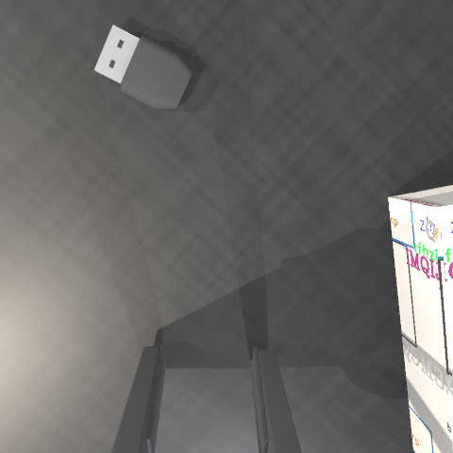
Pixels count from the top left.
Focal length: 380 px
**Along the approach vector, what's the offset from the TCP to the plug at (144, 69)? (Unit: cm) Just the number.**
3.0

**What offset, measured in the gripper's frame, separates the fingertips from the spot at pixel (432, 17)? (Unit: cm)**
6.8 to the right; 10.4 up; 4.7 forward

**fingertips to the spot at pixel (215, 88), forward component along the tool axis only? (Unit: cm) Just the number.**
3.6

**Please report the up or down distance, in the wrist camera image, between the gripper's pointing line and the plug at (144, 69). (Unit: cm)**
9.1 up

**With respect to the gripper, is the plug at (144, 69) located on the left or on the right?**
left

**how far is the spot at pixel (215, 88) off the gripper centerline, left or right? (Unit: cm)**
0.1 to the right

